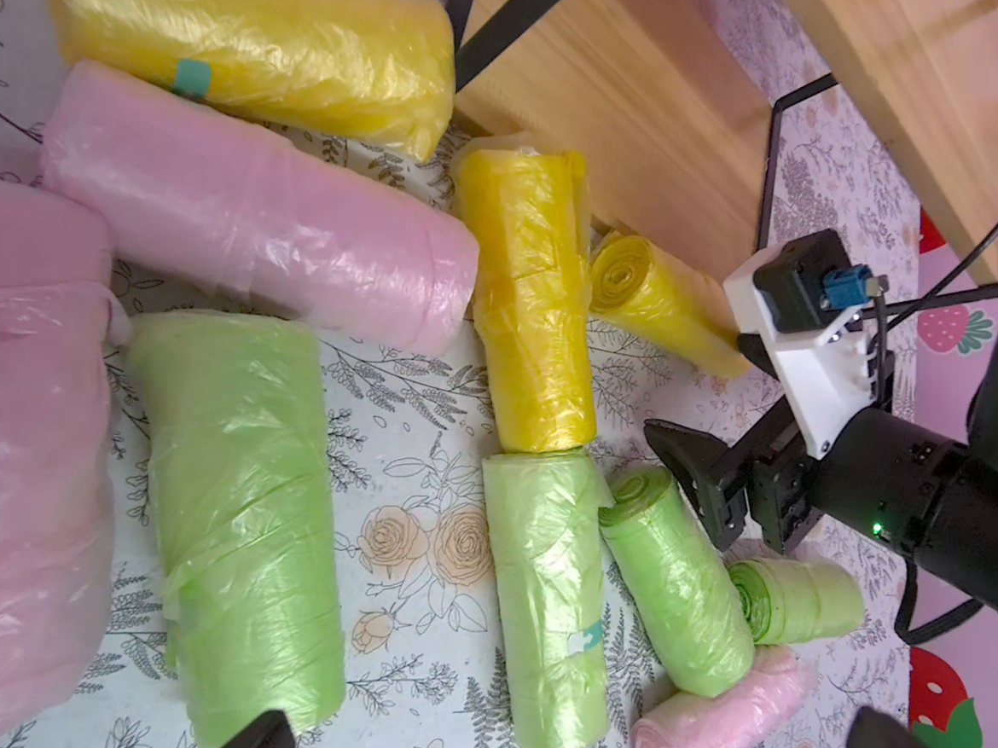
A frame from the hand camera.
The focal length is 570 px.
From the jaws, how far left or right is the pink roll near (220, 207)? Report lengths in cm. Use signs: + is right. -12.0
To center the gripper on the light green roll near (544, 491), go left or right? left
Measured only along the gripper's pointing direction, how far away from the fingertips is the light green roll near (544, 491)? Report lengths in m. 0.164
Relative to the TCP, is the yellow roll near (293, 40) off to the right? no
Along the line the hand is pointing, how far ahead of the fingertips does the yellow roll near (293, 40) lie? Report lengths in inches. 7.1
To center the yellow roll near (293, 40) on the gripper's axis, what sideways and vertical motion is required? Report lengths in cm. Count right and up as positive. (-10.5, 10.5)
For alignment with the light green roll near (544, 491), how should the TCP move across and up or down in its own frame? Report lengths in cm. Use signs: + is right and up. (-1.9, -6.9)
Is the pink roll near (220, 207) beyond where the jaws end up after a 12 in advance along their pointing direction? no
